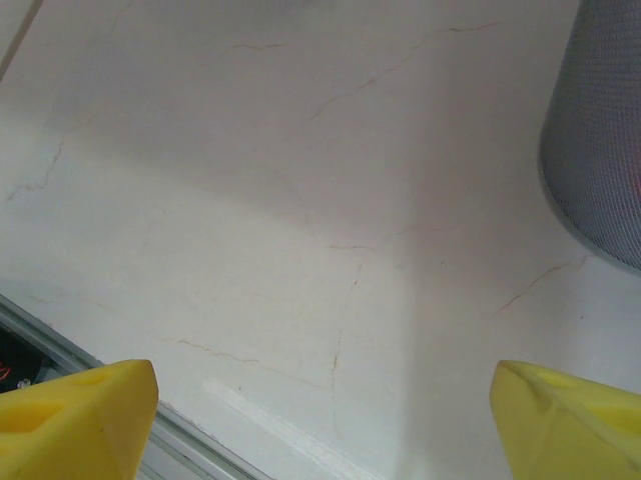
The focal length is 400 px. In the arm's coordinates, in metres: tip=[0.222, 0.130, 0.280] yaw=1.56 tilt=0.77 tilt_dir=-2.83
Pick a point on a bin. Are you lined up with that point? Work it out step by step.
Bin: at (602, 151)
Where the gripper would land, going straight down: (410, 352)
Error right in the picture ≈ 0.126 m
Error up in the picture ≈ 0.118 m
Picture right, in the arm's axes = (cos(yaw), sin(yaw)) = (cos(1.56), sin(1.56)) = (0.011, 1.000)
Picture up, in the arm's axes = (-sin(yaw), cos(yaw)) = (-1.000, 0.011)
Move = error right × picture right + error up × picture up = 0.126 × (0.011, 1.000) + 0.118 × (-1.000, 0.011) = (-0.117, 0.127) m
New position = tip + move = (0.222, 0.130) + (-0.117, 0.127) = (0.105, 0.257) m
Distance to move = √((-0.117)² + 0.127²) = 0.173 m
Lined up (within 0.02 m)? 0.173 ≥ 0.02, so no
